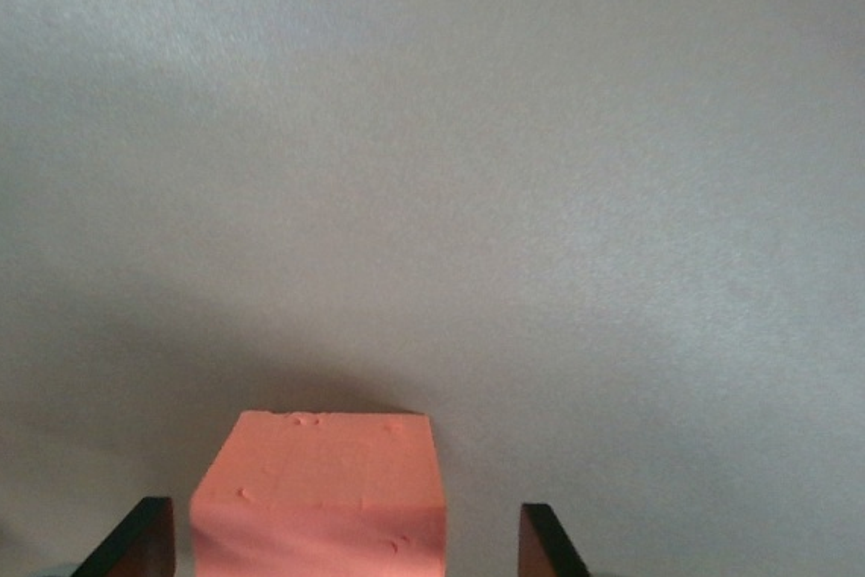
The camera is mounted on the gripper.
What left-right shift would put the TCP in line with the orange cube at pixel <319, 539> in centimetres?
left 0.5
